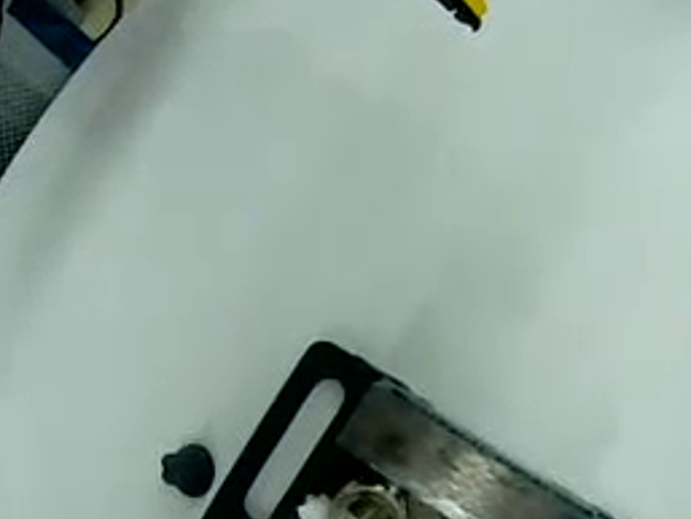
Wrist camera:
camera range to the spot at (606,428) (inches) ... 6.9
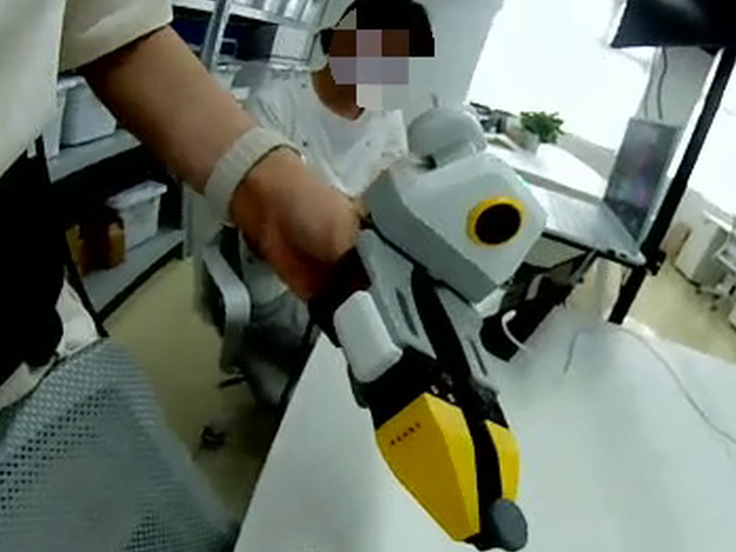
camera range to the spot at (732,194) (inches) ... 146.6
